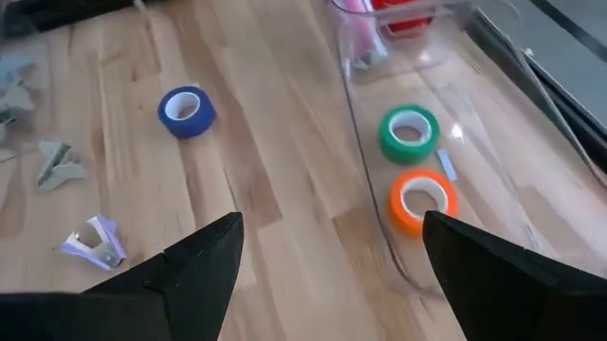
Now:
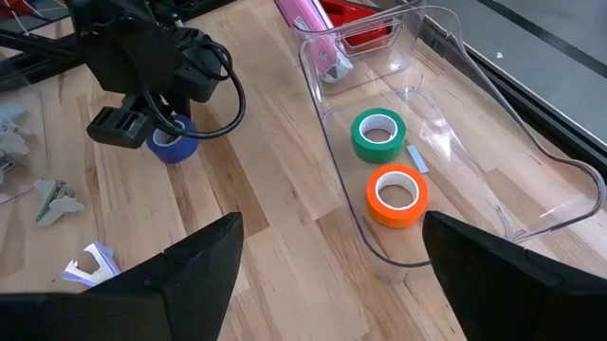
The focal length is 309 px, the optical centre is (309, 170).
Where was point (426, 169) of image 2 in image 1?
[455, 177]
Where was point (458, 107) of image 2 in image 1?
[497, 113]
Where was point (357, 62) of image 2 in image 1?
[393, 50]
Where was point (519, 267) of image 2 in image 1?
on the gripper
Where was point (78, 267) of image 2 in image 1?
[79, 240]
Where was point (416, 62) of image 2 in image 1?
[457, 58]
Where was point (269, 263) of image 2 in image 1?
[279, 259]
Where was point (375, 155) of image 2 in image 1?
[402, 156]
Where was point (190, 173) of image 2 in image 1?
[202, 151]
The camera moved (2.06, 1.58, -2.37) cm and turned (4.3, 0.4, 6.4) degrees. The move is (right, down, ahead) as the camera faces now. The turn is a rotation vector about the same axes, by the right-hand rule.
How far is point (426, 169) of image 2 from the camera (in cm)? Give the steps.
In image 1: (455, 177)
Lens distortion: small
Without the rotation = (455, 177) rotated by (-4.3, -0.4, -6.4) degrees = (454, 184)
Shift in x = 454 − 426 = 28 px
Pixels from centre = 454 − 309 = 145 px
Depth = (focal length × move right − pixels from centre × move ahead) / shift = (309 × 2.06 − 145 × (-2.37)) / 28 = (636.54 − (-343.65)) / 28 = 980.19 / 28 = 35.0 cm
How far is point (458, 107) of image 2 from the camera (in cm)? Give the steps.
In image 1: (497, 113)
Lens distortion: small
Without the rotation = (497, 113) rotated by (-4.3, -0.4, -6.4) degrees = (485, 117)
Shift in x = 485 − 458 = 27 px
Pixels from centre = 485 − 309 = 176 px
Depth = (focal length × move right − pixels from centre × move ahead) / shift = (309 × 2.06 − 176 × (-2.37)) / 27 = (636.54 − (-417.12)) / 27 = 1053.66 / 27 = 39.0 cm
